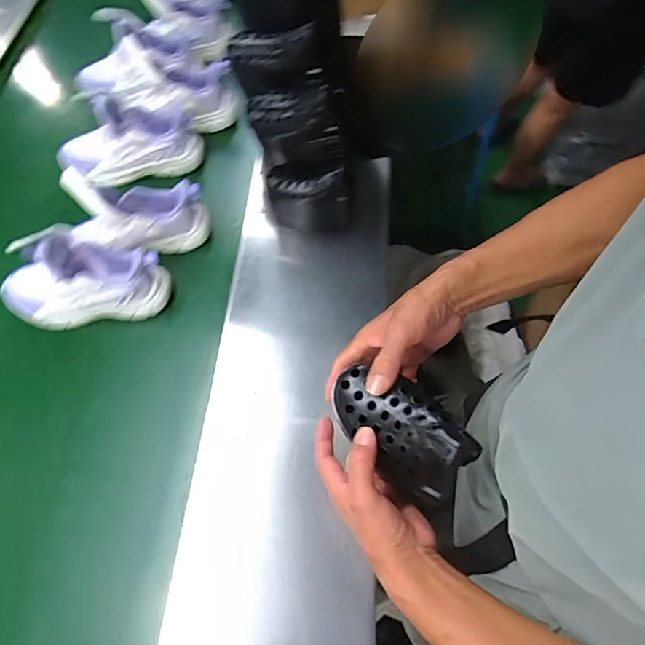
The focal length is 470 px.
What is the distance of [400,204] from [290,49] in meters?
0.633

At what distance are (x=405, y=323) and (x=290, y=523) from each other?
308 mm

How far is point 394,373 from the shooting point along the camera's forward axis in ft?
1.392

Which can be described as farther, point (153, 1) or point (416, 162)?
point (416, 162)

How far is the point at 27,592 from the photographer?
22.93 inches

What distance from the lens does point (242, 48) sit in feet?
2.173

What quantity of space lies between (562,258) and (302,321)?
0.385 meters

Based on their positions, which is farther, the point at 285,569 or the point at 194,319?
the point at 194,319

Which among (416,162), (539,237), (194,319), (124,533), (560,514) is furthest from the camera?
(416,162)

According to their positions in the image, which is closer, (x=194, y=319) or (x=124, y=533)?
(x=124, y=533)

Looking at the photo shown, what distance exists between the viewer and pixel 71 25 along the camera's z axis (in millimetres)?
992

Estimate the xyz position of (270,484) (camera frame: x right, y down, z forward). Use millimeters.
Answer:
(-66, 204, 595)

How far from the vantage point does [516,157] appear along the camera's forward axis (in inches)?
62.32

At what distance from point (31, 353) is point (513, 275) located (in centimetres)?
66.9

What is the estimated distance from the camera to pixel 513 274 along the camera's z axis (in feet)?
1.450

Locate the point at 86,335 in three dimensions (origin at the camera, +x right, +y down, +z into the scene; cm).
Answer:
(-35.7, 2.0, 71.3)

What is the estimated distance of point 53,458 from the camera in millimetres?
642

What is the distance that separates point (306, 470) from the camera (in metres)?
0.607

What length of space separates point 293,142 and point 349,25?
397 millimetres

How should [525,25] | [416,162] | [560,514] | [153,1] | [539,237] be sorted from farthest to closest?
[525,25], [416,162], [153,1], [539,237], [560,514]

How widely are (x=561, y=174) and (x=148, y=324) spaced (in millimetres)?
1491

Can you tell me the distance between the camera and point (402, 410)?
0.415 m

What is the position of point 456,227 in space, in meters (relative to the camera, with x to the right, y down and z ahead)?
(0.394, -0.279, 1.385)
